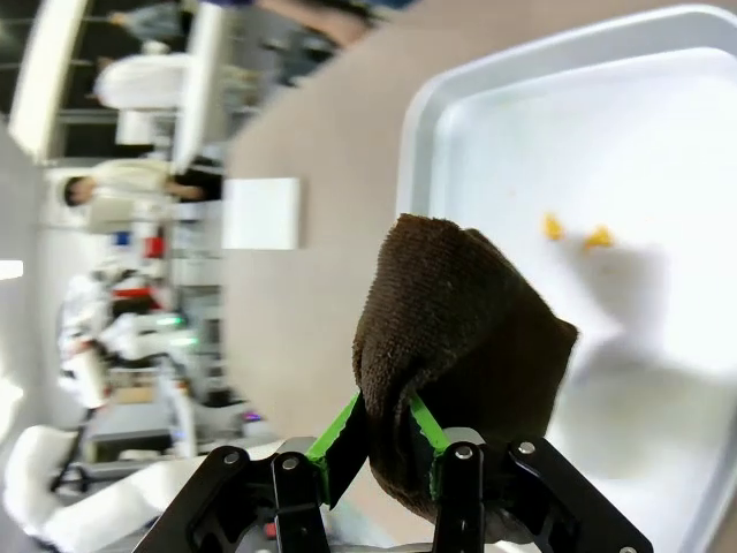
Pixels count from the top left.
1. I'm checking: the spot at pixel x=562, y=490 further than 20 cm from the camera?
Nope
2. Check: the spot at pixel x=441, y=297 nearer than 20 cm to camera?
Yep
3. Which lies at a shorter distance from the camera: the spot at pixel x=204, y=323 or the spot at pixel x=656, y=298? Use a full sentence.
Of the spot at pixel x=656, y=298 and the spot at pixel x=204, y=323, the one nearer the lens is the spot at pixel x=656, y=298.
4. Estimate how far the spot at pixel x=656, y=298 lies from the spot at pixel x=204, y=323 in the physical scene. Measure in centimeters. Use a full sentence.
The segment joining the spot at pixel x=204, y=323 and the spot at pixel x=656, y=298 has a length of 235.8 cm.
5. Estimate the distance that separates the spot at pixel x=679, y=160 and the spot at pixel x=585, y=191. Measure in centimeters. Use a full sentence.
As the crow flies, the spot at pixel x=679, y=160 to the spot at pixel x=585, y=191 is 6.9 cm.
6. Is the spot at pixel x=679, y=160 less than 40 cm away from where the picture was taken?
Yep
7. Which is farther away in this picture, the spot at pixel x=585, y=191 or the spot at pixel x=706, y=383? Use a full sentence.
Of the pair the spot at pixel x=585, y=191 and the spot at pixel x=706, y=383, the one farther out is the spot at pixel x=585, y=191.
